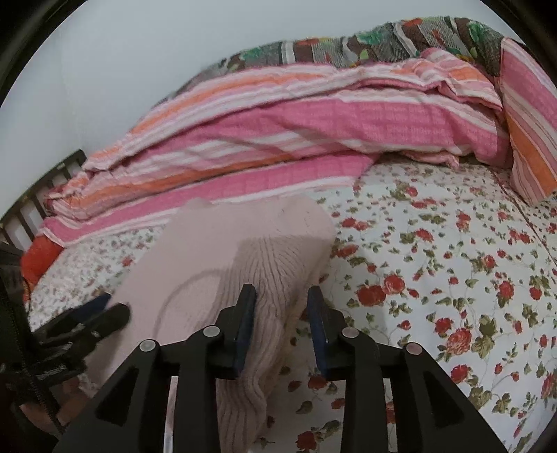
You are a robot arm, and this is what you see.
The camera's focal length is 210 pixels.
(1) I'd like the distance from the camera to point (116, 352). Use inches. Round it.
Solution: Its depth is about 4 in.
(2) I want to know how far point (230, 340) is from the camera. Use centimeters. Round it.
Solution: It's 7 cm away.
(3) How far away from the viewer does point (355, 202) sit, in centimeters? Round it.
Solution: Somewhere near 27 cm.
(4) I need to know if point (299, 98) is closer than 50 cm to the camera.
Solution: Yes.
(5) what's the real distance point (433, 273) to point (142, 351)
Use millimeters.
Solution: 203 mm
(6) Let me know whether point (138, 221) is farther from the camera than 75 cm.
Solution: No.
